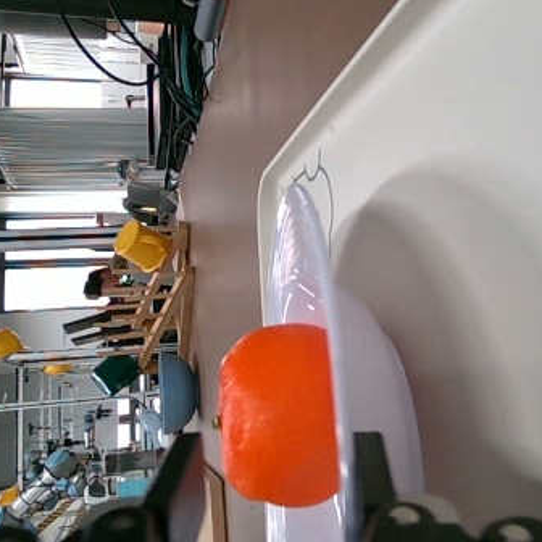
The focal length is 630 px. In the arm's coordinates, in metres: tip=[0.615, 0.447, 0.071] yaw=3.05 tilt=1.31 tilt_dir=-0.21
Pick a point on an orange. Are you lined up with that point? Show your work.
Orange: pixel (278, 413)
Spot straight below the gripper: (492, 437)
Gap right in the image ≈ -0.036 m
Gap up in the image ≈ 0.002 m
Image right, in the arm's axes = (cos(yaw), sin(yaw)) = (cos(3.05), sin(3.05)) = (-0.996, 0.091)
Image up, in the arm's axes = (-sin(yaw), cos(yaw)) = (-0.091, -0.996)
Move = gap right × image right + gap up × image up = -0.036 × (-0.996, 0.091) + 0.002 × (-0.091, -0.996) = (0.036, -0.005) m
Target = tip + move = (0.615, 0.447) + (0.036, -0.005) = (0.651, 0.442) m
Length of the move = √(0.036² + (-0.005)²) = 0.036 m
Lined up (within 0.02 m)? 0.036 ≥ 0.02, so no
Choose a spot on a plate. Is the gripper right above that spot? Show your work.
Plate: pixel (379, 394)
Spot straight below the gripper: (492, 437)
Gap right in the image ≈ -0.011 m
Gap up in the image ≈ 0.012 m
Image right, in the arm's axes = (cos(yaw), sin(yaw)) = (cos(3.05), sin(3.05)) = (-0.996, 0.091)
Image up, in the arm's axes = (-sin(yaw), cos(yaw)) = (-0.091, -0.996)
Move = gap right × image right + gap up × image up = -0.011 × (-0.996, 0.091) + 0.012 × (-0.091, -0.996) = (0.010, -0.013) m
Target = tip + move = (0.615, 0.447) + (0.010, -0.013) = (0.625, 0.434) m
Length of the move = √(0.010² + (-0.013)²) = 0.016 m
Lined up (within 0.02 m)? 0.016 < 0.02, so yes
